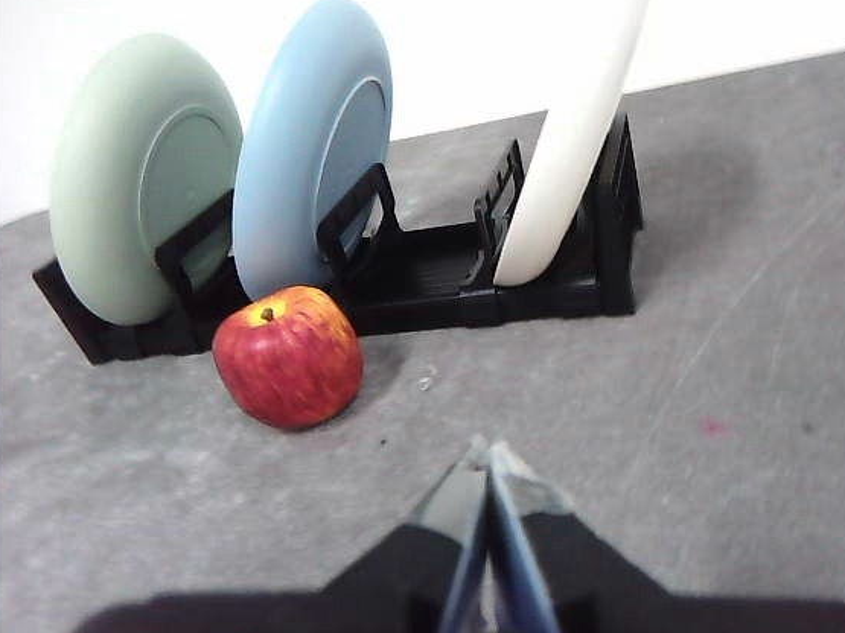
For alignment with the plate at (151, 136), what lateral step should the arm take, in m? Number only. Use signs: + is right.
-0.202
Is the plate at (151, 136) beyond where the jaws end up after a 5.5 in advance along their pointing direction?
Yes.
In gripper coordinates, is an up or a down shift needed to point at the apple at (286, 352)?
down
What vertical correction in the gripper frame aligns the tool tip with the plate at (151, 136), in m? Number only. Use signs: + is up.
0.030
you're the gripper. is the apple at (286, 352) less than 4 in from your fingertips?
No.
